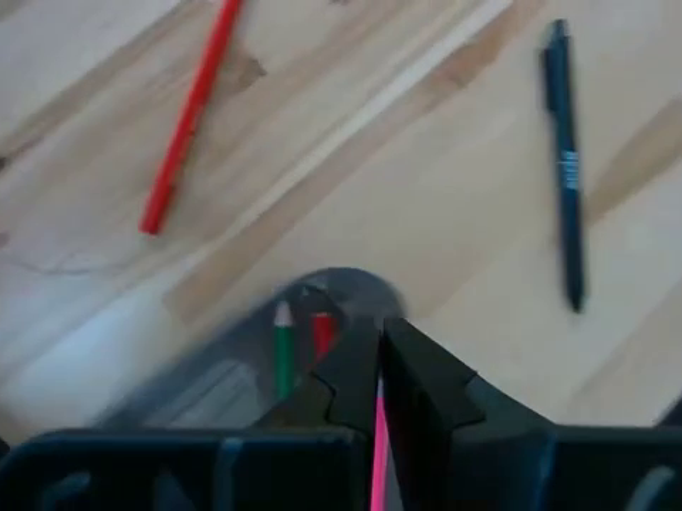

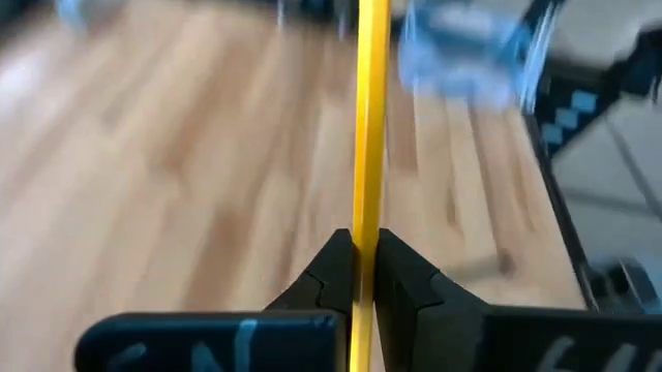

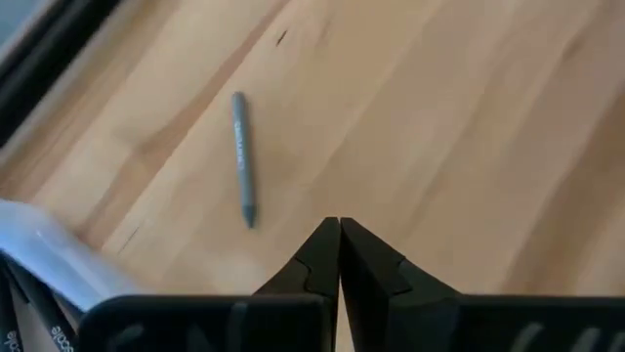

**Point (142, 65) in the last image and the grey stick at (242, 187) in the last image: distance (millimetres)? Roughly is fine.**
113 millimetres

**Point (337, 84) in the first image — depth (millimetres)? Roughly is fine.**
204 millimetres

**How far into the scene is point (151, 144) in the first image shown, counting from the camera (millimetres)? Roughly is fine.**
187 millimetres

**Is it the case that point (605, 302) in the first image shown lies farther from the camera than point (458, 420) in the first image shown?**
yes

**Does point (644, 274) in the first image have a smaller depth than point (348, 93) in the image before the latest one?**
yes

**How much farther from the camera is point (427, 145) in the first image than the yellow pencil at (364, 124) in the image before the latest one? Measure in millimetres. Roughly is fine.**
135 millimetres

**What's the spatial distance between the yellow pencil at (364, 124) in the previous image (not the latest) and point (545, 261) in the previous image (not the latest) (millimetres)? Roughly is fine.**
395 millimetres

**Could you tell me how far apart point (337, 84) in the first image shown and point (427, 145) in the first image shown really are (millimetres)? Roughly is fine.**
49 millimetres

